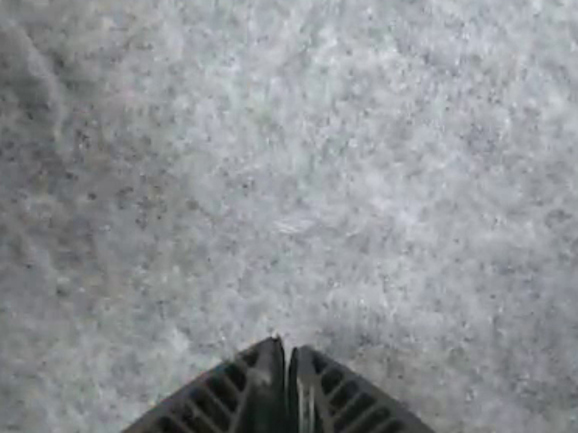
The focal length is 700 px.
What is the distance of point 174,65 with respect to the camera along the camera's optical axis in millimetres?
162

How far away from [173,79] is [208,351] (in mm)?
62

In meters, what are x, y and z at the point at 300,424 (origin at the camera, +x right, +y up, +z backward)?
(0.002, -0.034, -0.115)

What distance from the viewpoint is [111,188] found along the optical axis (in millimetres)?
153

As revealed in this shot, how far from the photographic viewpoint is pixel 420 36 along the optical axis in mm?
173

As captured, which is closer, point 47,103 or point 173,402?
point 173,402

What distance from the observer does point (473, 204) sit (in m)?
0.16

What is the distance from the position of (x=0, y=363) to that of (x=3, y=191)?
1.40 inches

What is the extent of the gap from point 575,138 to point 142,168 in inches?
4.08

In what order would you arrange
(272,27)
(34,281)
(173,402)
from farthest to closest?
(272,27), (34,281), (173,402)

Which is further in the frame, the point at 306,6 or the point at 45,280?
the point at 306,6

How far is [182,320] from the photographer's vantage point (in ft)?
0.48

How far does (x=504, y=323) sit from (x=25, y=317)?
102 mm

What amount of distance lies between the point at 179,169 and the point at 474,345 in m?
0.08

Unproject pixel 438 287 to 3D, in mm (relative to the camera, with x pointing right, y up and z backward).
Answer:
(34, -16, -156)

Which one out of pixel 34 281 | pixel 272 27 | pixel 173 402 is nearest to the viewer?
pixel 173 402

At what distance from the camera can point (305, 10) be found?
6.73 inches

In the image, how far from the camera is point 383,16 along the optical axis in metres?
0.17

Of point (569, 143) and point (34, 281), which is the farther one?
point (569, 143)

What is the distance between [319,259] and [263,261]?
0.041 ft

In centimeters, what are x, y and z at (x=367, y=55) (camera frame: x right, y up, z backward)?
(1.9, 3.9, -17.0)

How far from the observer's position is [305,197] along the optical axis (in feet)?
0.52

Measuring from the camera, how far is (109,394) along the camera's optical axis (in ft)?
0.46
